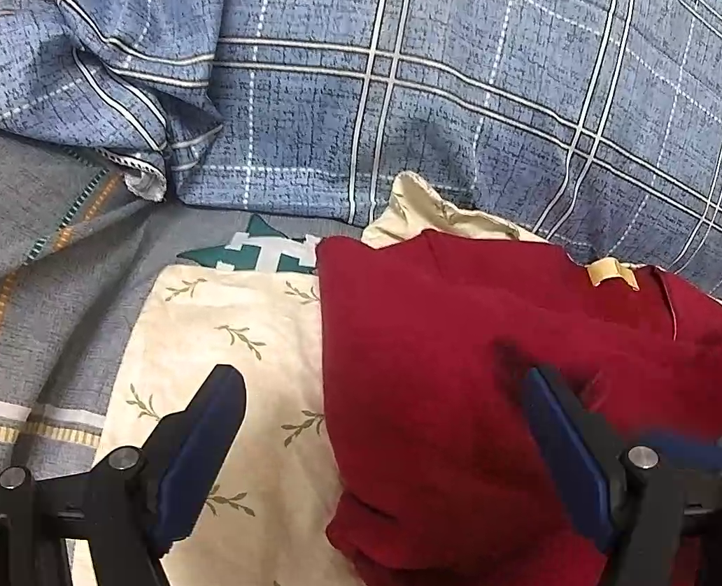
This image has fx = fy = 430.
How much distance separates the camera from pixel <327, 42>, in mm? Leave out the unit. 219
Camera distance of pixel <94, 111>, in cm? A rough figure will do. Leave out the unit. 19
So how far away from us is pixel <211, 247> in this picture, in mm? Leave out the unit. 244
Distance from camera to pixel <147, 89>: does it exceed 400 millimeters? Nope.
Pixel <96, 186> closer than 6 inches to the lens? Nope.
